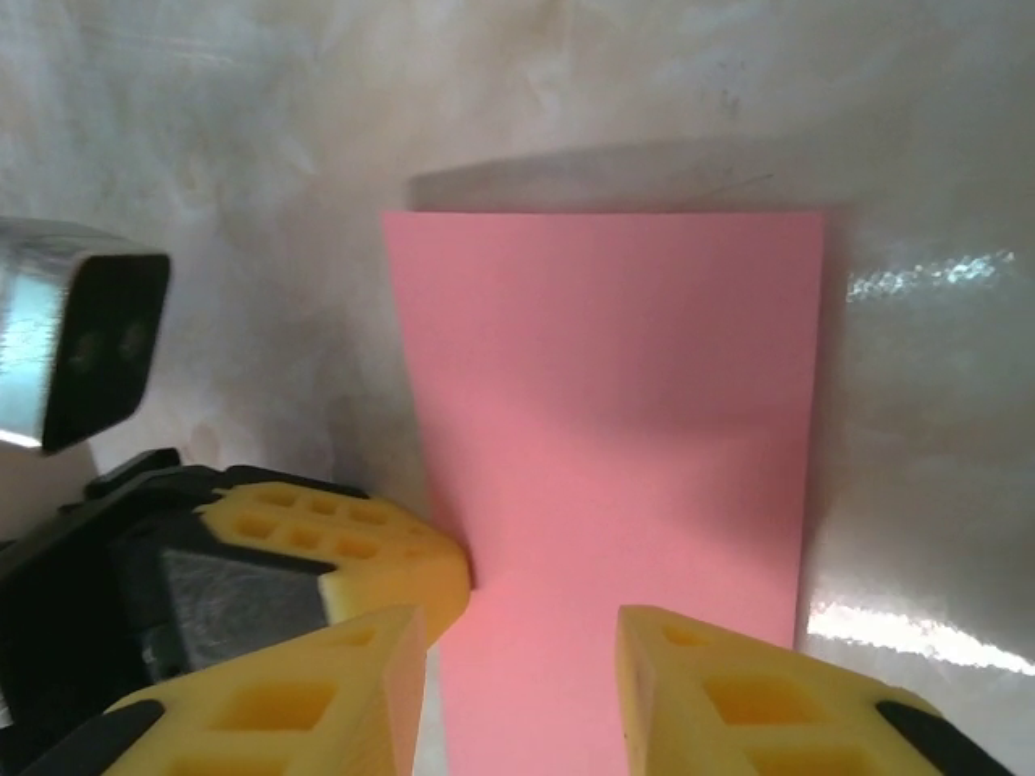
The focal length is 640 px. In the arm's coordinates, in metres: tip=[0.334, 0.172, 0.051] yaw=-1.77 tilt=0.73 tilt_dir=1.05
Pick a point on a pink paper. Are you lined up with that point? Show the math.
Pink paper: pixel (612, 367)
Going straight down, the gripper lands at: (652, 542)
Offset right in the picture ≈ -0.009 m
Offset up in the picture ≈ 0.034 m
Picture right, in the arm's axes = (cos(yaw), sin(yaw)) = (cos(-1.77), sin(-1.77)) = (-0.198, -0.980)
Picture up, in the arm's axes = (-sin(yaw), cos(yaw)) = (0.980, -0.198)
Move = offset right × picture right + offset up × picture up = -0.009 × (-0.198, -0.980) + 0.034 × (0.980, -0.198) = (0.035, 0.002) m
Target = tip + move = (0.334, 0.172) + (0.035, 0.002) = (0.369, 0.174) m
Distance to move = √(0.035² + 0.002²) = 0.035 m
Lined up (within 0.02 m)? 0.035 ≥ 0.02, so no
